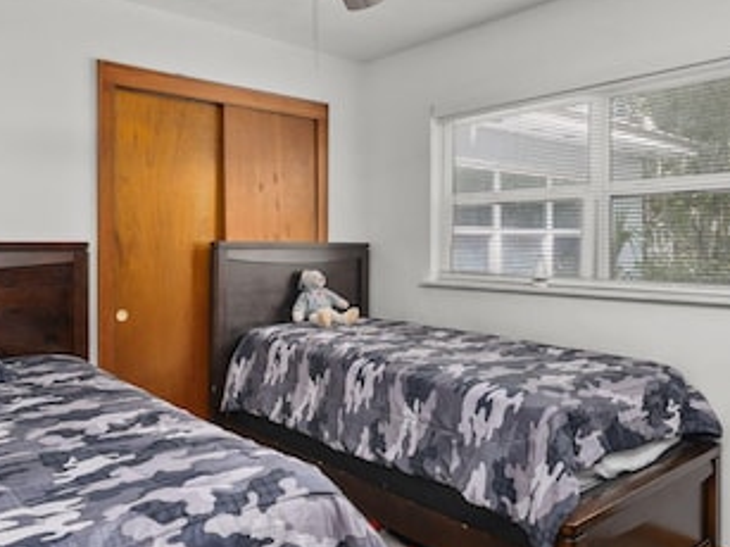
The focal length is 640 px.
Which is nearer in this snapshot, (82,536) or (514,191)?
(82,536)

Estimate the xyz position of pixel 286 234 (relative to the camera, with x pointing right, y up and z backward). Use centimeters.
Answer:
(-48, 24, -384)

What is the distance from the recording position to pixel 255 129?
364cm

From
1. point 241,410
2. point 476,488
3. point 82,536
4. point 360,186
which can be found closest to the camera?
point 82,536

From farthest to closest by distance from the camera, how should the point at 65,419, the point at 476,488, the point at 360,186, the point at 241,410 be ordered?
the point at 360,186 → the point at 241,410 → the point at 476,488 → the point at 65,419

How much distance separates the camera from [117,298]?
3132 millimetres

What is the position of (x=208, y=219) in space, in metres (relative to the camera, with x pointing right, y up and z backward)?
(-0.87, 0.30, -3.50)

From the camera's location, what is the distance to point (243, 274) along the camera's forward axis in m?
3.47

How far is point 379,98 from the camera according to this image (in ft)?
13.3

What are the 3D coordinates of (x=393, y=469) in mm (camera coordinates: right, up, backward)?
(104, -730, -2443)

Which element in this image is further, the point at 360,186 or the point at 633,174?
the point at 360,186

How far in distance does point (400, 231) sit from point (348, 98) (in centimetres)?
96

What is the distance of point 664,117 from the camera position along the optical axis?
9.21ft

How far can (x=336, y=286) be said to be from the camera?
3928 mm

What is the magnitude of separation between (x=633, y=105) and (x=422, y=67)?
52.1 inches

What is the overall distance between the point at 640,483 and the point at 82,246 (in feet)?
8.20

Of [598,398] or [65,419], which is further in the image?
[598,398]

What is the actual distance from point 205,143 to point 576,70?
1.95 meters

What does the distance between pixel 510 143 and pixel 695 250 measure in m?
1.14

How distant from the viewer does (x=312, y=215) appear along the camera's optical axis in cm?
397

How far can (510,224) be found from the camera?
3478 millimetres

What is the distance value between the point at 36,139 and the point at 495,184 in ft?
7.63

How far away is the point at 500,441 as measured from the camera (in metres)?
2.07
